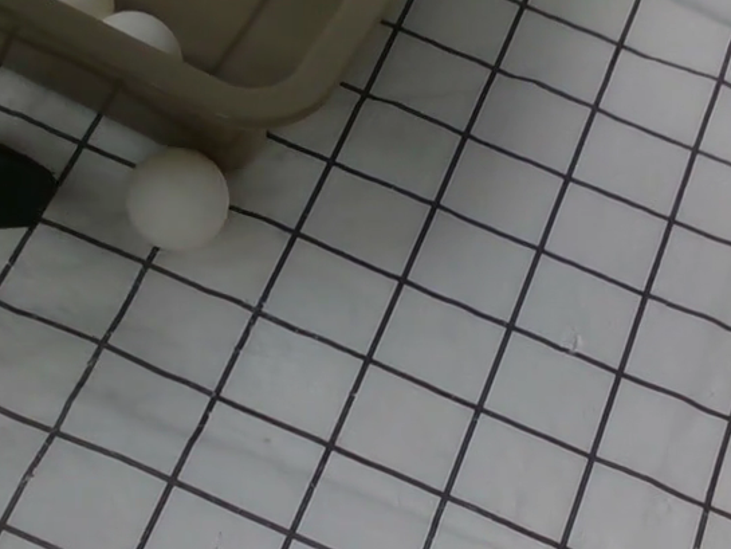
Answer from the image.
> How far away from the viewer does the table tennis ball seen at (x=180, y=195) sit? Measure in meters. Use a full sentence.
Along the camera's viewing axis, the table tennis ball seen at (x=180, y=195) is 0.485 m out.
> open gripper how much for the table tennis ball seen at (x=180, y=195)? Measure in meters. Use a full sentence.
Edge to edge, the table tennis ball seen at (x=180, y=195) spans 0.040 m.
